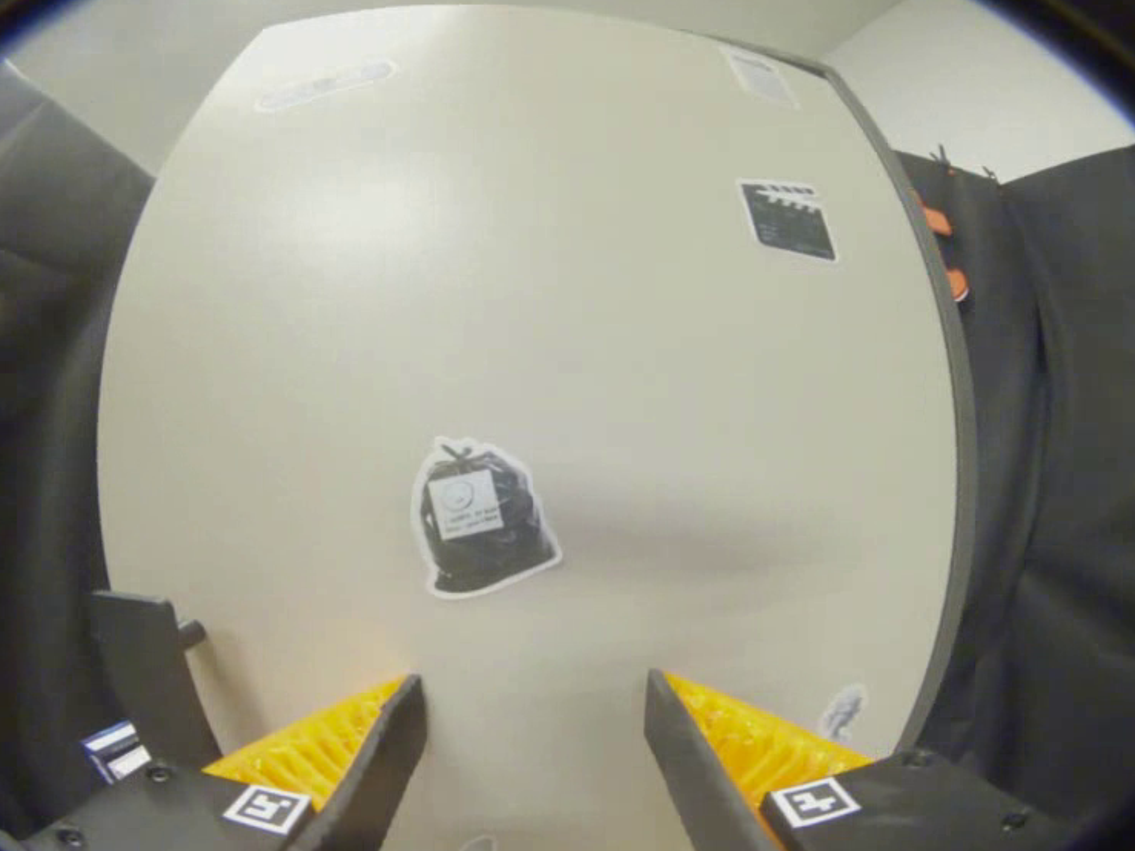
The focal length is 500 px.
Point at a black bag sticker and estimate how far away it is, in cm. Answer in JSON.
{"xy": [489, 541], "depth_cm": 15.1}
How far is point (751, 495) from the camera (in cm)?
16.4
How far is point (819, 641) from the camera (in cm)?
17.1
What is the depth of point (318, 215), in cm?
14.0
